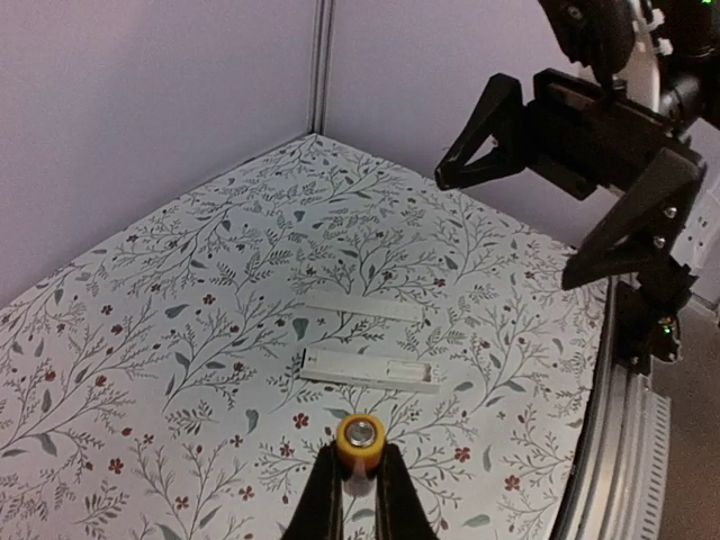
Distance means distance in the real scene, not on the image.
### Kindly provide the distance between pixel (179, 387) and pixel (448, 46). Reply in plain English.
The real-world distance between pixel (179, 387) and pixel (448, 46) is approximately 71.2 centimetres.

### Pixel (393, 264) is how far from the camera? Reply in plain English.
Along the camera's viewing axis, pixel (393, 264) is 55.2 centimetres out.

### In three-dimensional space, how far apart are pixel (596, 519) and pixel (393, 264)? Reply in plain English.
The direct distance between pixel (596, 519) and pixel (393, 264) works out to 42.7 centimetres.

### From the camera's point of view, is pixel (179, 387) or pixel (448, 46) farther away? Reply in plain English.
Of the two, pixel (448, 46) and pixel (179, 387), the farther is pixel (448, 46).

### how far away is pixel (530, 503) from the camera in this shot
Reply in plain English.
Seen from the camera, pixel (530, 503) lies at a depth of 31.0 centimetres.

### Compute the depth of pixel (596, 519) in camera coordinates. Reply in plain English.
Measured from the camera, pixel (596, 519) is 29.1 centimetres away.

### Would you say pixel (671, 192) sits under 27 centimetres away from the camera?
yes

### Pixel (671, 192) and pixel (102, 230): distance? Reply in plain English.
Straight-line distance, pixel (671, 192) to pixel (102, 230): 67.4 centimetres.

